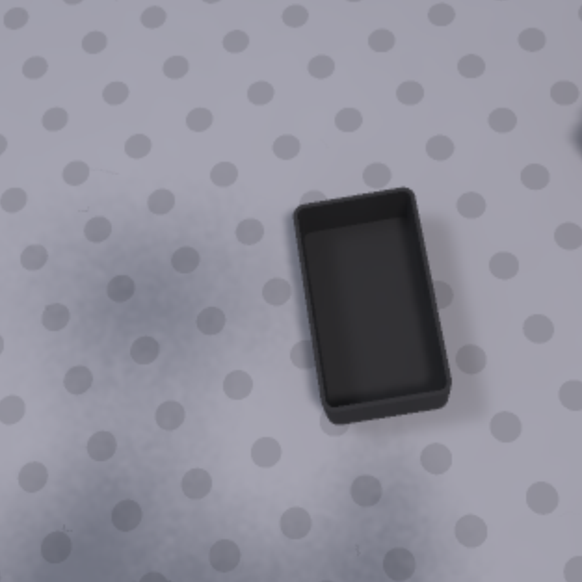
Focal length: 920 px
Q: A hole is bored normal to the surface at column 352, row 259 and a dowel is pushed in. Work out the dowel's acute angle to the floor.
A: 90 degrees.
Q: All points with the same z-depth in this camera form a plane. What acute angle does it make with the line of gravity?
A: 71 degrees.
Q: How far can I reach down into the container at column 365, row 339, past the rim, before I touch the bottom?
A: 0.9 inches.
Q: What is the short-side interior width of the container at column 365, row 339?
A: 1.6 inches.
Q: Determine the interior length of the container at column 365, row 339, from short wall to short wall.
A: 2.8 inches.
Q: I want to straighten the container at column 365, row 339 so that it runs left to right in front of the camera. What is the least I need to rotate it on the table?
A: 82 degrees.
